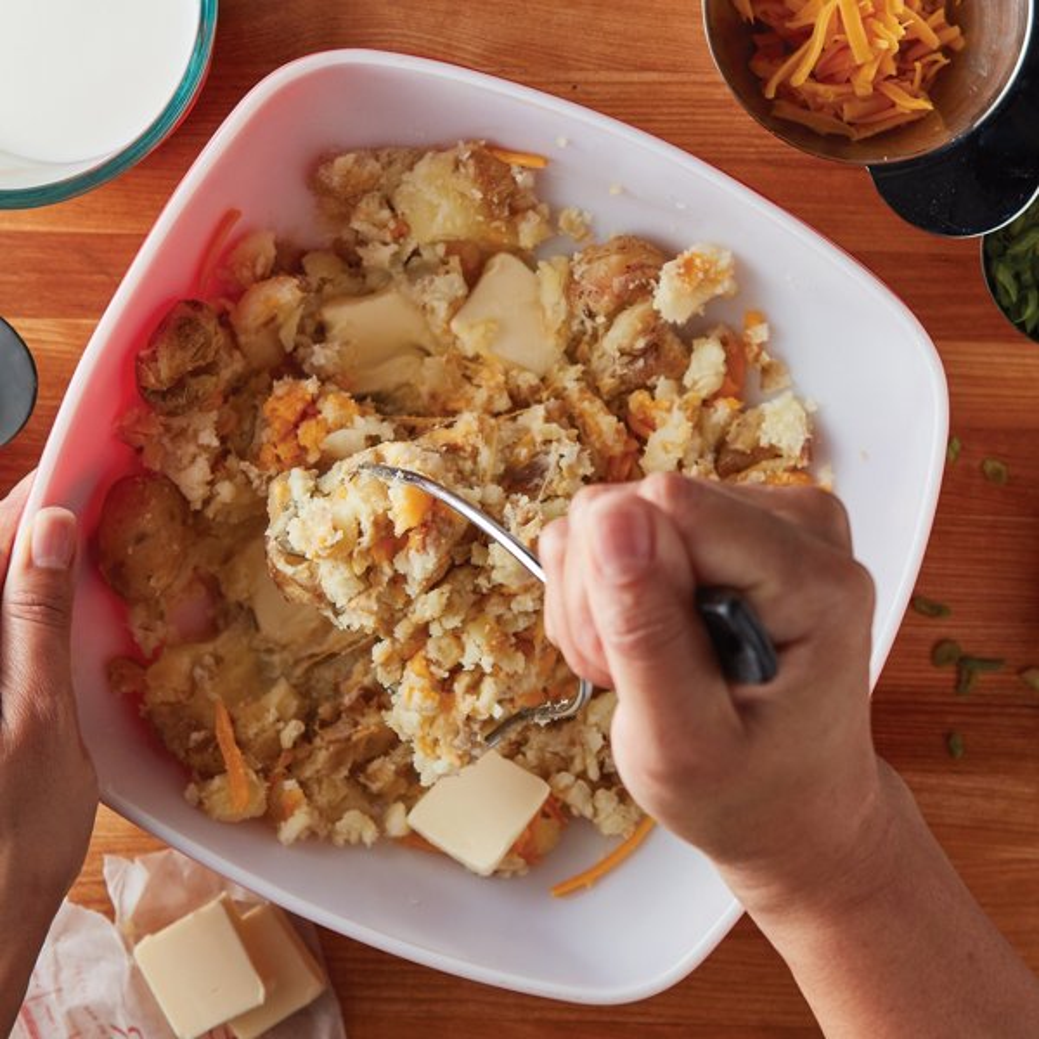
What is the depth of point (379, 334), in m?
0.633
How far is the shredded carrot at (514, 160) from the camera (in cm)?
62.4
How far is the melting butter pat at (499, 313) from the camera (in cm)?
63.3
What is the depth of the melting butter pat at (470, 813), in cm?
62.9
